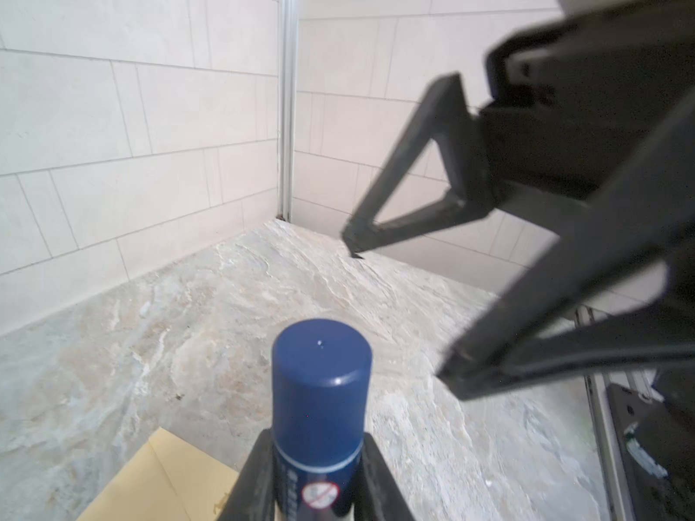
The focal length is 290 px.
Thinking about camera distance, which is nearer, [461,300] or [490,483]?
[490,483]

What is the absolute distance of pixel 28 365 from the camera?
32.0 centimetres

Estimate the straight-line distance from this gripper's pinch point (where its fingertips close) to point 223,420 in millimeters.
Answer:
281

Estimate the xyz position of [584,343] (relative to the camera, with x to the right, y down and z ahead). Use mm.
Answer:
(60, 20, 83)

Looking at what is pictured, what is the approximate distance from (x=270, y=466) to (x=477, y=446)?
35.0cm

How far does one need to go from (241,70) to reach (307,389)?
73.5cm

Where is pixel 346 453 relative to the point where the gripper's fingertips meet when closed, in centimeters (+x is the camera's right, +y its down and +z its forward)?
(1.3, -1.1, -2.0)

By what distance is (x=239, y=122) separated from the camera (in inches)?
25.97

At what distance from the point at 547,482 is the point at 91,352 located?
1.881ft

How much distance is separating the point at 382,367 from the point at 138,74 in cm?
58.8

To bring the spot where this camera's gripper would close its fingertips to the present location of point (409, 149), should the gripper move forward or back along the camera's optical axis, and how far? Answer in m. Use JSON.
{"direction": "forward", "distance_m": 0.047}

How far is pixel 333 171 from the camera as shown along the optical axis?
2.566 feet

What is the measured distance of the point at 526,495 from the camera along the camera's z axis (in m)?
0.308

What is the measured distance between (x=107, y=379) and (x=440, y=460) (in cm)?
40.9

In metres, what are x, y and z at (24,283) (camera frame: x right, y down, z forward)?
(-0.494, 0.031, 0.381)

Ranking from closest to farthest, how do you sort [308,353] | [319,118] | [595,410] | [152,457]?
[308,353], [152,457], [595,410], [319,118]

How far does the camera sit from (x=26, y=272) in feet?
1.247

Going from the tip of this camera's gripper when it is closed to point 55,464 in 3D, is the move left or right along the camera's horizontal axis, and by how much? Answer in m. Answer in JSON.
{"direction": "left", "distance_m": 0.275}

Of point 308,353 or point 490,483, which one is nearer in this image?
point 308,353

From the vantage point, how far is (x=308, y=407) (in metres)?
0.064

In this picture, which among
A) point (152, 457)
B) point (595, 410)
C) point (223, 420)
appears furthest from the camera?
point (595, 410)

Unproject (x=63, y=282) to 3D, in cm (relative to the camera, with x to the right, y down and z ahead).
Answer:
(-47.6, 3.3, 42.7)

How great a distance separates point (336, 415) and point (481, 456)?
13.80 inches

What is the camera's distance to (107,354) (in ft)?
1.164

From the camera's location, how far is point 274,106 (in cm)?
73.9

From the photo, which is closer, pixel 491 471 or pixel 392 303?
pixel 491 471

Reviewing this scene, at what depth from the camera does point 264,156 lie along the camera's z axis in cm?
75.8
